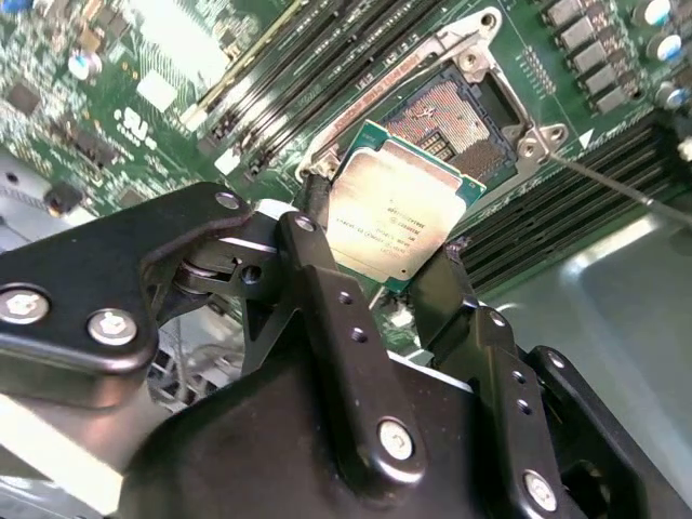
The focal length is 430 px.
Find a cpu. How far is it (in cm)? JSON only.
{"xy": [390, 200], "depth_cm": 13.8}
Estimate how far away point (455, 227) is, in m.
0.21
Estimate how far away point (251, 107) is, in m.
0.17
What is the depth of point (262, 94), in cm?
17.1
